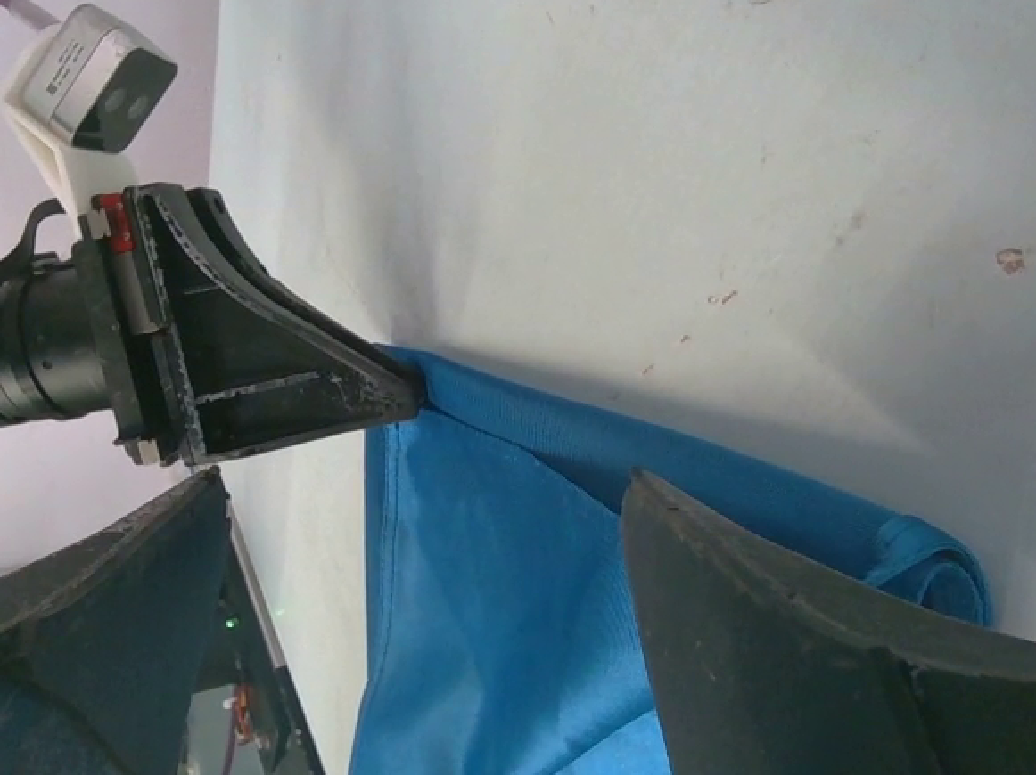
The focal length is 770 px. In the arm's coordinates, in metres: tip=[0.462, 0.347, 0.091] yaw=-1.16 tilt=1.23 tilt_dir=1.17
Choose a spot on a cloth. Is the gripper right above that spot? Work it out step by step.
Cloth: at (510, 727)
Spot straight below the gripper: (683, 447)
Error right in the picture ≈ -0.055 m
Error up in the picture ≈ -0.099 m
Picture right, in the arm's axes = (cos(yaw), sin(yaw)) = (cos(-1.16), sin(-1.16)) = (0.399, -0.917)
Picture up, in the arm's axes = (-sin(yaw), cos(yaw)) = (0.917, 0.399)
Move = error right · picture right + error up · picture up = -0.055 · (0.399, -0.917) + (-0.099) · (0.917, 0.399) = (-0.113, 0.011) m
Goal = tip + move = (0.462, 0.347) + (-0.113, 0.011) = (0.349, 0.358) m
Length of the move = √((-0.113)² + 0.011²) = 0.114 m
Lined up (within 0.02 m)? 0.114 ≥ 0.02, so no
